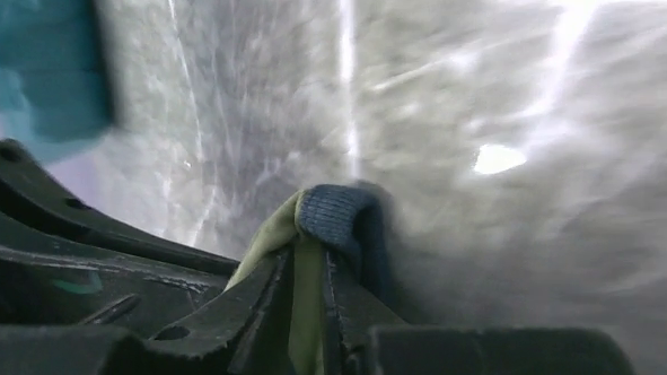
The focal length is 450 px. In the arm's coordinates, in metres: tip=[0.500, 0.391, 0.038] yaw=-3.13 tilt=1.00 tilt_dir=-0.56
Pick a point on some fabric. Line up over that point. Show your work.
Fabric: at (336, 218)
Spot straight below the gripper: (305, 249)
Gap right in the image ≈ 0.017 m
Gap up in the image ≈ 0.019 m
Image right, in the arm's axes = (cos(yaw), sin(yaw)) = (cos(-3.13), sin(-3.13)) = (-1.000, -0.012)
Image up, in the arm's axes = (-sin(yaw), cos(yaw)) = (0.012, -1.000)
Move = gap right × image right + gap up × image up = 0.017 × (-1.000, -0.012) + 0.019 × (0.012, -1.000) = (-0.017, -0.019) m
Goal = tip + move = (0.500, 0.391) + (-0.017, -0.019) = (0.483, 0.372) m
Length of the move = √((-0.017)² + (-0.019)²) = 0.025 m
Already lined up (within 0.02 m)? 0.025 ≥ 0.02, so no
